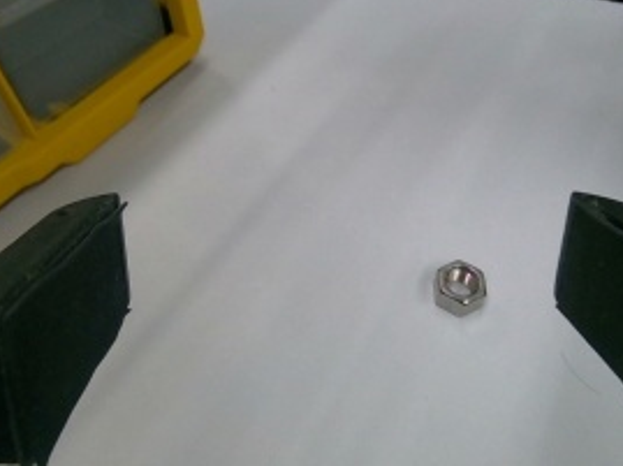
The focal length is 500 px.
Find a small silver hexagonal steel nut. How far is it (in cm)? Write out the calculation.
Pixel: (457, 286)
Edges: (448, 311), (470, 266)
Span in pixels = sqrt((470 - 448)**2 + (311 - 266)**2) = 50 px
Real span ~ 2.3 cm
Distance from the camera = focal length * real span / span in pixels = 500 * 2.3 / 50 = 23.0 cm
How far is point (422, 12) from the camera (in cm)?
38.4
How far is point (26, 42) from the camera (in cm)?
25.6
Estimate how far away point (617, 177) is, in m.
0.265
